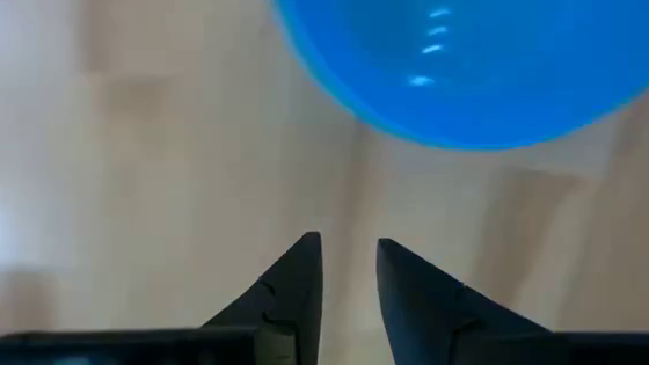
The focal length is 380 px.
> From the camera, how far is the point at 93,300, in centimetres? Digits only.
18.3
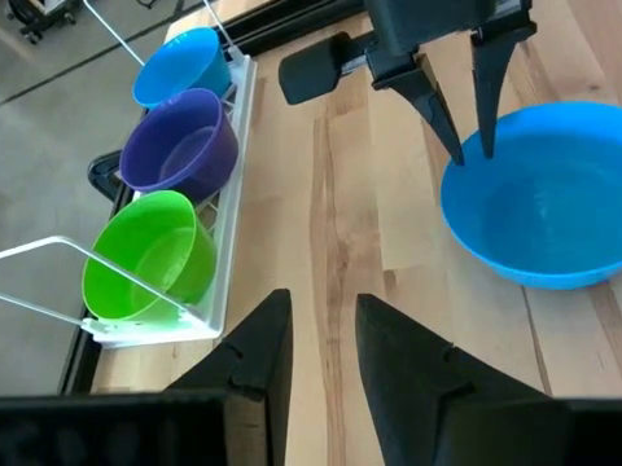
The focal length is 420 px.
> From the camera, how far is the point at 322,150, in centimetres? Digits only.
39.4
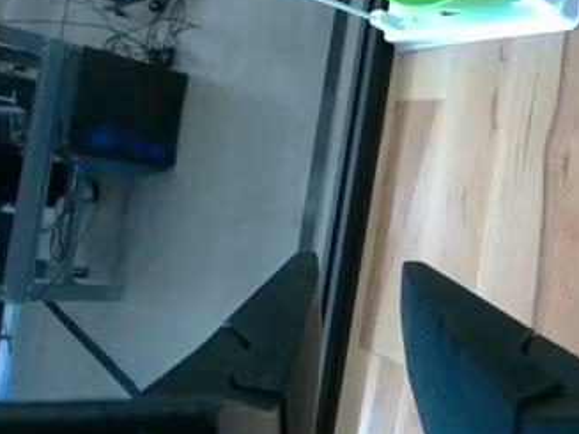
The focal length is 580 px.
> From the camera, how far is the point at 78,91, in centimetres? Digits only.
238.1
